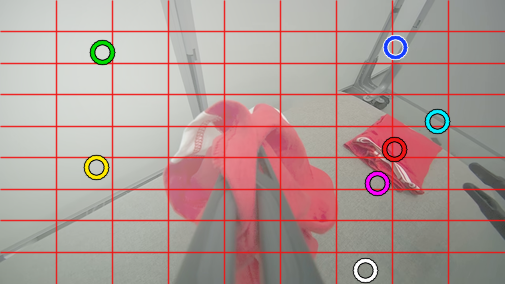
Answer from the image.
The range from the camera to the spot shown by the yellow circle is 58.1 cm.
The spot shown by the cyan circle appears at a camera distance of 100.6 cm.
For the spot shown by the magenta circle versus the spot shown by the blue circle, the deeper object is the spot shown by the blue circle.
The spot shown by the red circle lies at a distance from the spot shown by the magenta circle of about 9.5 cm.
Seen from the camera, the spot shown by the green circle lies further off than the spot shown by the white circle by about 10.9 cm.
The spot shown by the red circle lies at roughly 44.0 cm from the camera.
